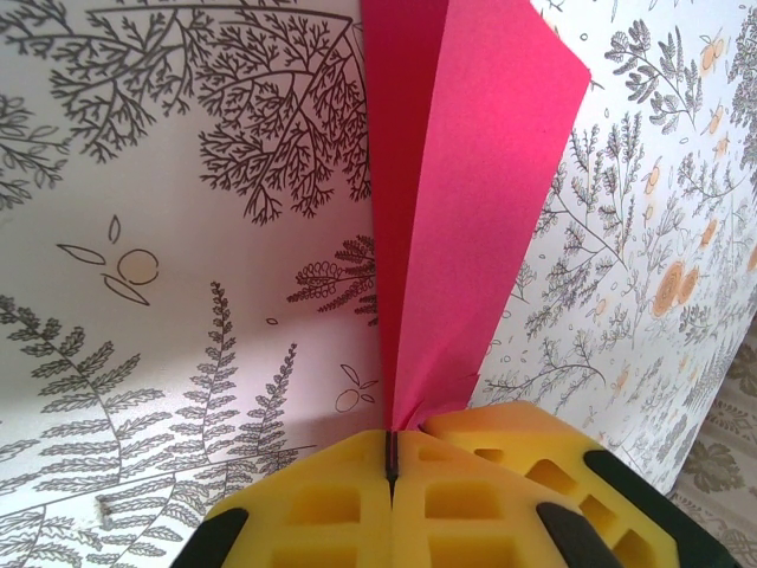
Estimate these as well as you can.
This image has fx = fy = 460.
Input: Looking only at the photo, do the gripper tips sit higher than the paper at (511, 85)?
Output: No.
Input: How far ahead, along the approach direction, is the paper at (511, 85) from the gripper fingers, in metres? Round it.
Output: In the pointing direction, the distance still to close between the jaws and the paper at (511, 85) is 0.07 metres.
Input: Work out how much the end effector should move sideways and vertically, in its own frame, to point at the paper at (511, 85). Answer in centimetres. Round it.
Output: The alignment correction needed for the paper at (511, 85) in the end effector's frame is 4 centimetres to the right and 7 centimetres up.
